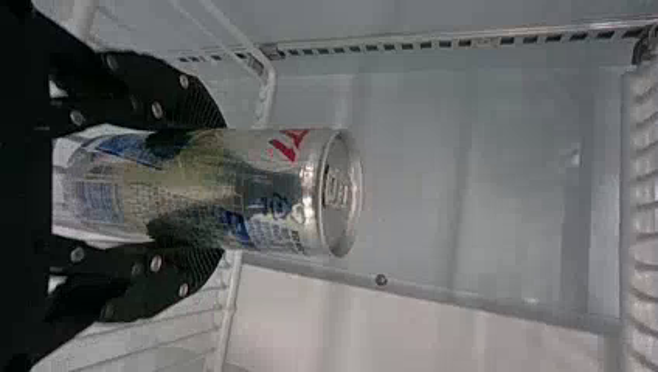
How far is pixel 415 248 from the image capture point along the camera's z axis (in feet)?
0.881

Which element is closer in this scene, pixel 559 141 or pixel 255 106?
pixel 559 141

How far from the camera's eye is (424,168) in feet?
0.904

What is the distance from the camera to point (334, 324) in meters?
0.260

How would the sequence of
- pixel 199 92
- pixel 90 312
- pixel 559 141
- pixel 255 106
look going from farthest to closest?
1. pixel 255 106
2. pixel 559 141
3. pixel 199 92
4. pixel 90 312

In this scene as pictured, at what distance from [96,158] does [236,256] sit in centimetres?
16.2

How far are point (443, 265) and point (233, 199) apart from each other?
0.190 metres

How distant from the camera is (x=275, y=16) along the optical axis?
25.2cm

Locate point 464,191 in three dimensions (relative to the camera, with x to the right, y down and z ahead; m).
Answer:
(0.102, 0.005, 0.263)

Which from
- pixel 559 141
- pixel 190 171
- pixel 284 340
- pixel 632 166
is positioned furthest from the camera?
pixel 284 340

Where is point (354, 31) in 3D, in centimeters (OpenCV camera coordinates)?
(1.6, -11.7, 25.6)

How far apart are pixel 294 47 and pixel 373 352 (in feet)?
0.827

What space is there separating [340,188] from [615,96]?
0.744 feet

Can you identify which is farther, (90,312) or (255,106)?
(255,106)

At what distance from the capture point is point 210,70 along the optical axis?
330 millimetres

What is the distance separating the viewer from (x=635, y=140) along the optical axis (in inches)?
8.02

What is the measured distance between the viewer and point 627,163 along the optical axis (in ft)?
0.673

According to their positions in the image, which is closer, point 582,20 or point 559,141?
point 582,20

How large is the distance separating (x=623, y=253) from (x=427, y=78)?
0.596ft

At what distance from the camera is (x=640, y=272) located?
0.612ft

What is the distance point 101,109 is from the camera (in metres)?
0.112

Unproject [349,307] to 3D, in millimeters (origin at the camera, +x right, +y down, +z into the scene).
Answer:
(12, 95, 259)

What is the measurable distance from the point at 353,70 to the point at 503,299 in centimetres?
22.2
